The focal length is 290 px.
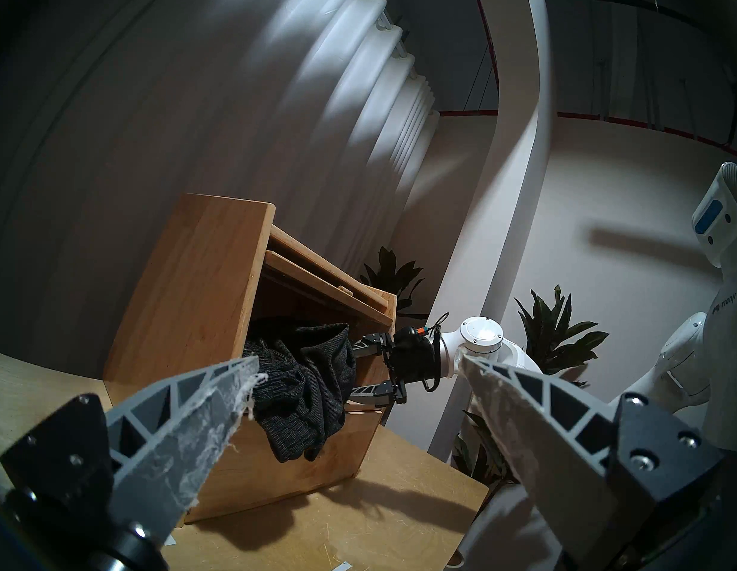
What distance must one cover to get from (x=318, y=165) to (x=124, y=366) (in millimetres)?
1257

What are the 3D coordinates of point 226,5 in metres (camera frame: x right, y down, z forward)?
(-0.534, -1.052, 0.854)

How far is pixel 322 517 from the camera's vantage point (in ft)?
1.341

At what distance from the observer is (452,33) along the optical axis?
8.924 feet

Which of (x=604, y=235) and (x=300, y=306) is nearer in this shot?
(x=300, y=306)

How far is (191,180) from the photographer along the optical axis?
3.213ft

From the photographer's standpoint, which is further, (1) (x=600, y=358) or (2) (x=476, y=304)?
(1) (x=600, y=358)

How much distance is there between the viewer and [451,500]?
628 millimetres

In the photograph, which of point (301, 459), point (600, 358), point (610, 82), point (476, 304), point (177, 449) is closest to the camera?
point (177, 449)

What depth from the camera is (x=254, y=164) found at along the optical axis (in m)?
1.194

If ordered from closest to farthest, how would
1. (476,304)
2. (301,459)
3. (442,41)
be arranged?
(301,459) → (476,304) → (442,41)

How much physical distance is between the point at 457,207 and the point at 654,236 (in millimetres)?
1287

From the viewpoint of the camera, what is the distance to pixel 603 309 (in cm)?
148.8

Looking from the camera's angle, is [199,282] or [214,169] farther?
[214,169]

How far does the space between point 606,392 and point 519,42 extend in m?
1.806

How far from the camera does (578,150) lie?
1.779m

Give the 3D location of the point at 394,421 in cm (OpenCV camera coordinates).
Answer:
(11.3, 58.0, 122.0)

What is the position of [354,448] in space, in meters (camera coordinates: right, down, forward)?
(-0.026, 0.311, 0.536)

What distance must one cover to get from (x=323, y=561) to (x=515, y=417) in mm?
404

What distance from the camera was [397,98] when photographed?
188.0 cm

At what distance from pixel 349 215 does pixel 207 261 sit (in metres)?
1.405

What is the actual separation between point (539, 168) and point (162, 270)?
187.0 centimetres

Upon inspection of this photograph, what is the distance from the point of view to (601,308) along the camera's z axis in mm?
1495
